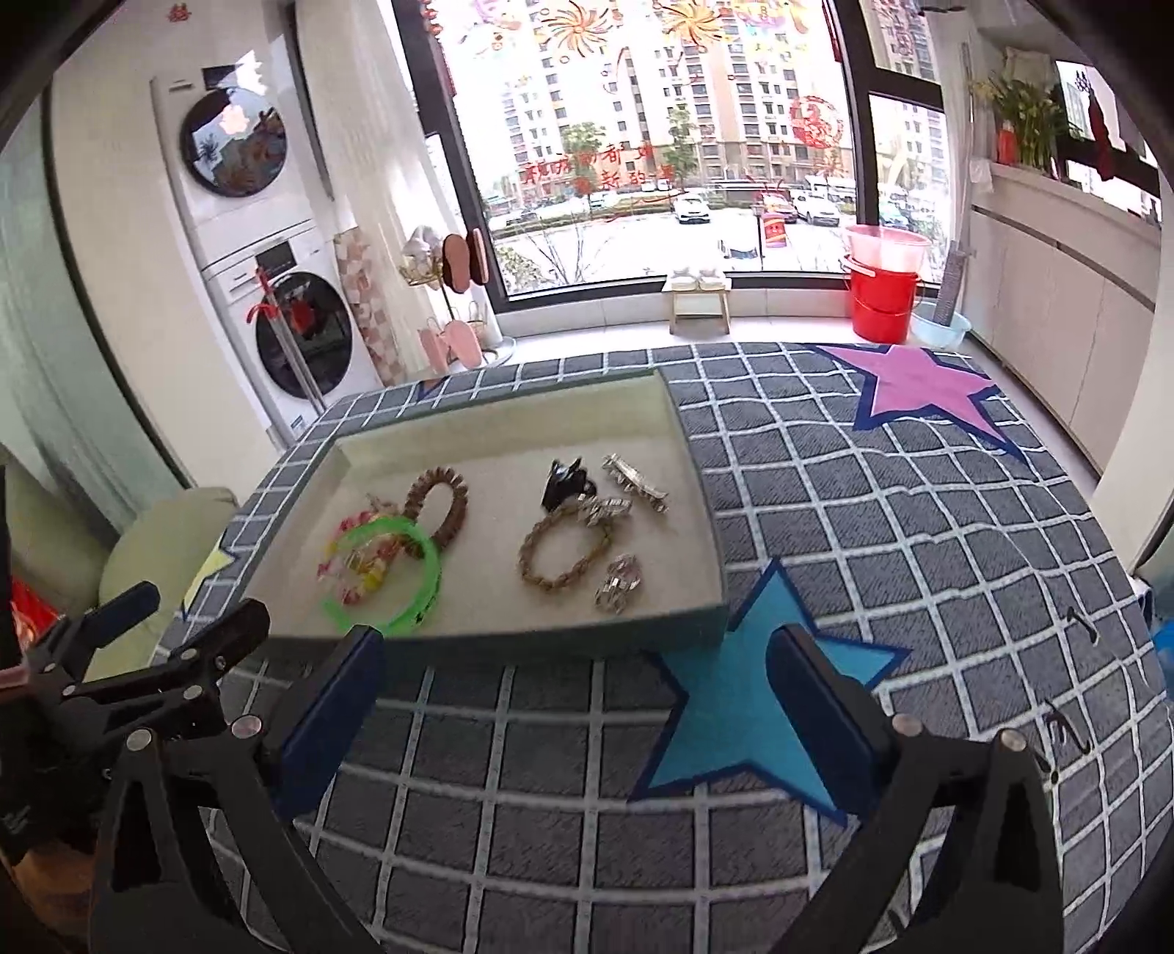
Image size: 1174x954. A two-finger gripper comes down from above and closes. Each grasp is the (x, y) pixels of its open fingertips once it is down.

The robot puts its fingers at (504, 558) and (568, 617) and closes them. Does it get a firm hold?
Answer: No

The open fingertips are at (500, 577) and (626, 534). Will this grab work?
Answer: No

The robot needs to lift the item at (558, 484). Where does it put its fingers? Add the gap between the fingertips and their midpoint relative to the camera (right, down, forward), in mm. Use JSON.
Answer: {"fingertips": [[530, 602], [620, 493]], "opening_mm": 89, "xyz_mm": [2, 24, 250]}

